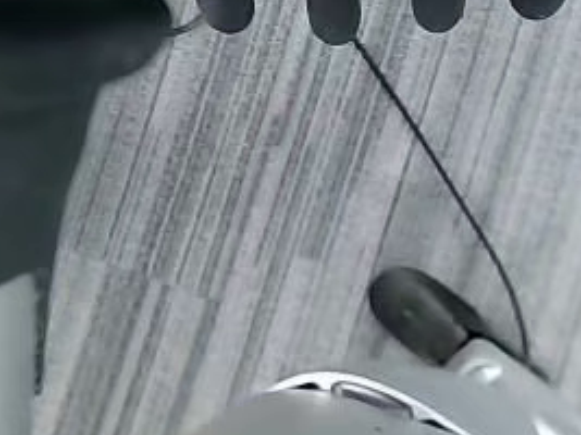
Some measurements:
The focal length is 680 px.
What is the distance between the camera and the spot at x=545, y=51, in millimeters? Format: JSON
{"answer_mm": 620}

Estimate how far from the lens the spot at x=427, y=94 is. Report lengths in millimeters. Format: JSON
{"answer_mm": 642}

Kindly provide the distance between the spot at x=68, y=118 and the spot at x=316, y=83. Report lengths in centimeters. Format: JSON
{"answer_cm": 60.1}

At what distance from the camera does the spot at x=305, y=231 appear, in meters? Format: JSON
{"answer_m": 0.667}

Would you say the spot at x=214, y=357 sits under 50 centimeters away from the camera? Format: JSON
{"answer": false}

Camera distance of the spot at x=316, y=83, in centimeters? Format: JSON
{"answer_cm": 66.7}

